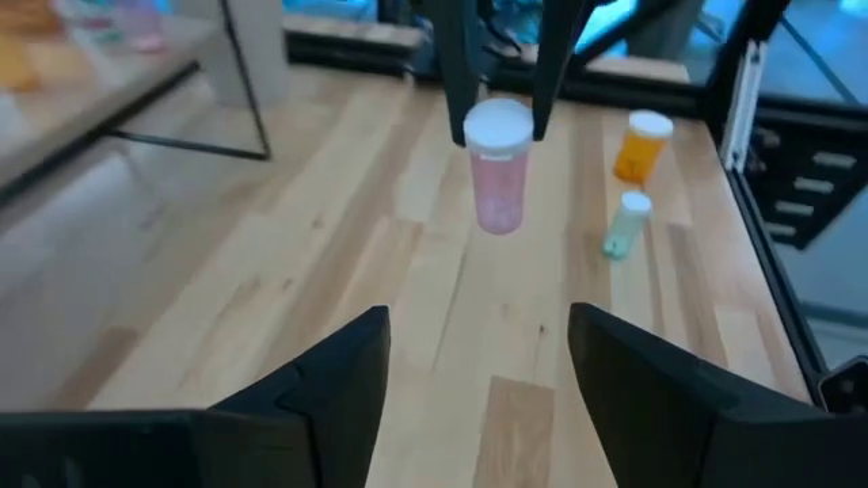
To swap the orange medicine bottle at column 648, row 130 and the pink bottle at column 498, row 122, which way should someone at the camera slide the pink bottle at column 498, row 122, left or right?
right
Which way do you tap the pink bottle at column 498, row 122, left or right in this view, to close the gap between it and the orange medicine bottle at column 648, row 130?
right
